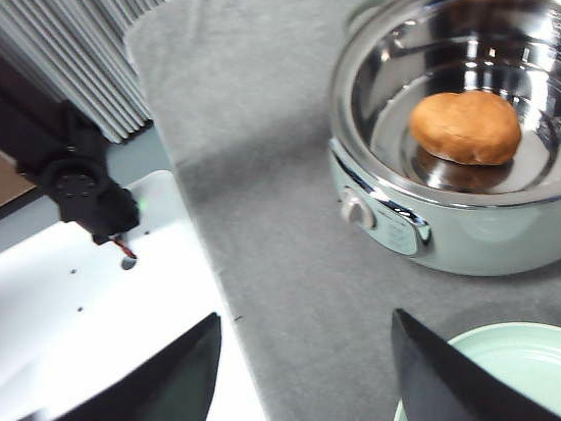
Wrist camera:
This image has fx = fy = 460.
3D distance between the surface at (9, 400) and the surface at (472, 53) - 570 millimeters
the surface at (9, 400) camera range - 479 millimeters
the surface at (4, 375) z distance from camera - 495 millimeters
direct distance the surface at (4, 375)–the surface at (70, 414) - 507 millimeters
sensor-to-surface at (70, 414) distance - 78 millimeters
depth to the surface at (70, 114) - 431 millimeters
